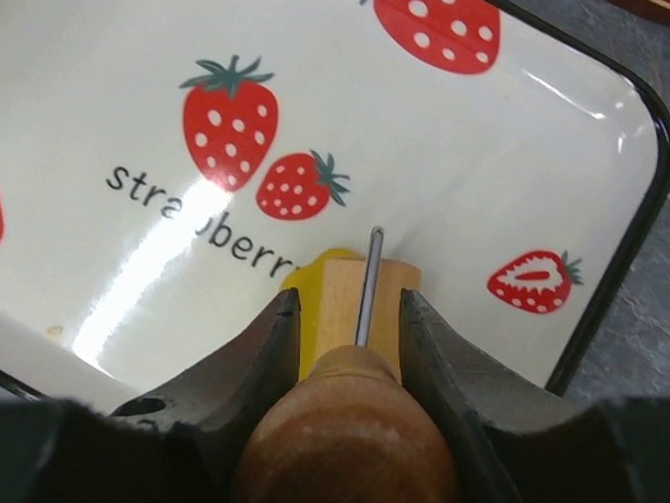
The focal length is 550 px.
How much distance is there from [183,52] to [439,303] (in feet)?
0.57

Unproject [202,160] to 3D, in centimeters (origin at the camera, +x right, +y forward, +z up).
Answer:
(-6.3, 26.5, 4.4)

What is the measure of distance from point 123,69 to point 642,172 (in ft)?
0.85

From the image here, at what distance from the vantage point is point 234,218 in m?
0.26

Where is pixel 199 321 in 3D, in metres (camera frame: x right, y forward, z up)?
(-0.063, 0.261, -0.032)

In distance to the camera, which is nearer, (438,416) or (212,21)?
(438,416)

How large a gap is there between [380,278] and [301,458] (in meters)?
0.15

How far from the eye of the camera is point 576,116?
0.27 m

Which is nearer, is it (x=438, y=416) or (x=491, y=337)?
(x=438, y=416)

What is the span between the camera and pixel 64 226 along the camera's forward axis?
26.4cm

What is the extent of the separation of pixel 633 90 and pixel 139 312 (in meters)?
0.26

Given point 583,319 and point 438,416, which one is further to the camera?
point 583,319

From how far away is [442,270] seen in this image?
0.861 feet

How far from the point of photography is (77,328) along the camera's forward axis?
0.26 meters

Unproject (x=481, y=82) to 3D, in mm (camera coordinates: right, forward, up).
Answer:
(72, 267, 83)

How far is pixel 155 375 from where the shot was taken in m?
0.26

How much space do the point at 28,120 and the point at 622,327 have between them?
304mm

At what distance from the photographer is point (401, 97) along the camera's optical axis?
0.27 m

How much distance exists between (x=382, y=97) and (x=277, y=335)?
0.611ft

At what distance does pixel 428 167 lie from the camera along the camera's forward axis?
0.869 feet

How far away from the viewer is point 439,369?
9.0cm
